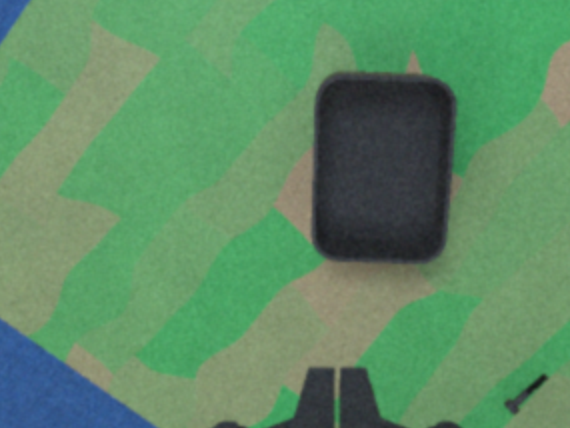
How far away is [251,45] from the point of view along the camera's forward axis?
472mm

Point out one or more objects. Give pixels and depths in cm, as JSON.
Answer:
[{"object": "tray", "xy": [383, 167], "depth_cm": 48.1}, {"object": "bolt", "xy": [525, 395], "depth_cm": 50.6}]

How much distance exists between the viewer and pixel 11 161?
502 millimetres

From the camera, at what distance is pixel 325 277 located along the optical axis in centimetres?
50.5

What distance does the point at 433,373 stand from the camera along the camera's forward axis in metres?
0.516

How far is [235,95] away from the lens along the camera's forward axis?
48.0 centimetres

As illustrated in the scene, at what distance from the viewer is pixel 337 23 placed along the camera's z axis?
1.524ft

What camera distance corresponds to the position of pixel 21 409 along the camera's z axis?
1413 mm

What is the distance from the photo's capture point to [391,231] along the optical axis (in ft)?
1.609

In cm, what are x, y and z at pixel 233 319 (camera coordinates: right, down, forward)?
(-3.6, 7.4, 51.7)
